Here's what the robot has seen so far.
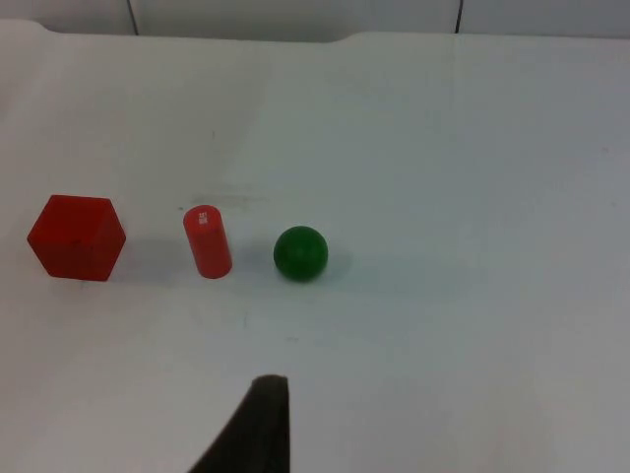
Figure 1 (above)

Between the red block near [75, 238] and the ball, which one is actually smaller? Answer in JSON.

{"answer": "ball"}

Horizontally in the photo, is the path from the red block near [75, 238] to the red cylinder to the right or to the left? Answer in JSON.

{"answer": "right"}

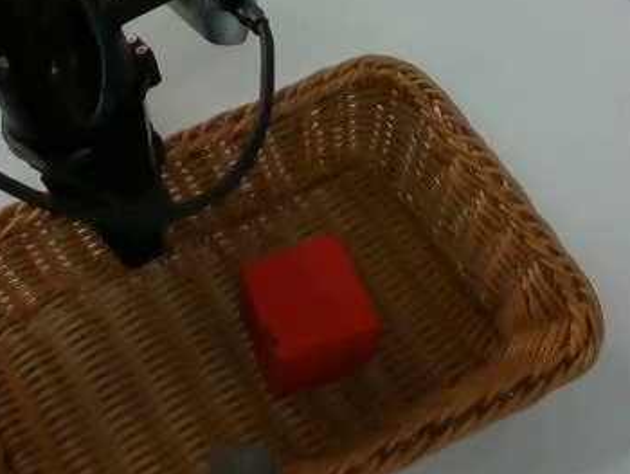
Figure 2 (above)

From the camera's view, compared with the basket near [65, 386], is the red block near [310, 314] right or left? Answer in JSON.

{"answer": "right"}

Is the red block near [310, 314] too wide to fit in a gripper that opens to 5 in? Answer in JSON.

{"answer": false}

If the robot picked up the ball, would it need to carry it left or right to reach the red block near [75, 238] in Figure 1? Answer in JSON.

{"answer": "left"}

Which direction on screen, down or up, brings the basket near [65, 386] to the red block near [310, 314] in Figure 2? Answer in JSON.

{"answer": "up"}

